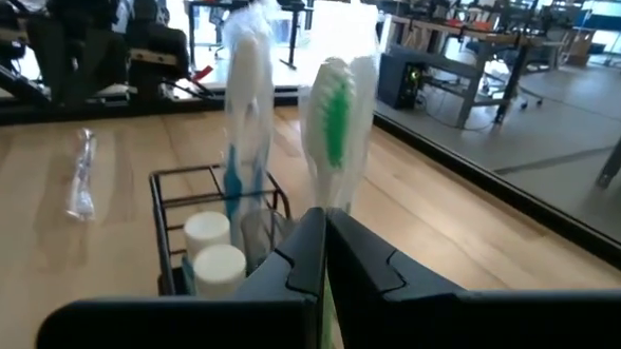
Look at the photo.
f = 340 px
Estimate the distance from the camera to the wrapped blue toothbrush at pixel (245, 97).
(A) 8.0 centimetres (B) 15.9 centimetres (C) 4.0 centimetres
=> (B)
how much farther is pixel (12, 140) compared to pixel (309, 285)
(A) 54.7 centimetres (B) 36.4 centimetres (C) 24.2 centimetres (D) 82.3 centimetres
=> (B)
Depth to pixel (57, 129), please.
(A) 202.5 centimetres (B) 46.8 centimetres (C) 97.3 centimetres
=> (B)
